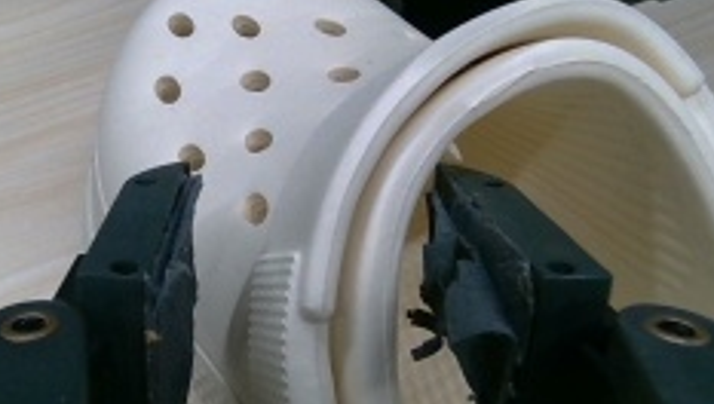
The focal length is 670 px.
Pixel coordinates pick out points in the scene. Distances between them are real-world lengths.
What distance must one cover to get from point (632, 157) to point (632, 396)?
0.08 meters

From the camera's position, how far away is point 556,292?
76mm

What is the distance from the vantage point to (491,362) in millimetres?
83

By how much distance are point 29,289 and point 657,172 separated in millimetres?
170

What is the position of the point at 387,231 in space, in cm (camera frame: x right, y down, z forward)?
(0.4, 0.4, 9.2)

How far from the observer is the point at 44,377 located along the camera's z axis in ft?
0.19

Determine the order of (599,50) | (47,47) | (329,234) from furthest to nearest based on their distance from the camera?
(47,47)
(599,50)
(329,234)

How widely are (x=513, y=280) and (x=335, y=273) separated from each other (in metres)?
0.02

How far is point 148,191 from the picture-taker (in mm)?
91

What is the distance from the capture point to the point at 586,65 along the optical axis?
0.11 metres

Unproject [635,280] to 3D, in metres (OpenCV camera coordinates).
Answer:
(0.061, 0.017, 0.158)

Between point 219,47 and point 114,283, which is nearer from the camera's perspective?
point 114,283

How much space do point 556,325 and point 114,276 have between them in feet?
0.16

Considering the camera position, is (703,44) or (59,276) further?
(703,44)

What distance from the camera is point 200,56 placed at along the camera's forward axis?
0.563ft

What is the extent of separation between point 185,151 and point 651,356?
11.8 centimetres

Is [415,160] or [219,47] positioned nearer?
[415,160]

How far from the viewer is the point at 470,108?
10.0 cm

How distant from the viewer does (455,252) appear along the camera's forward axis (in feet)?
0.32

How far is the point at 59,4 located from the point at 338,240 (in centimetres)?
25.2

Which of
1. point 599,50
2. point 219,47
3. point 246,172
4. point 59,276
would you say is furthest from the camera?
point 59,276

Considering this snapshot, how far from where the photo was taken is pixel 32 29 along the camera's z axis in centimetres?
27.1

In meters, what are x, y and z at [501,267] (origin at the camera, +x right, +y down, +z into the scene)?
(0.017, 0.008, 0.084)
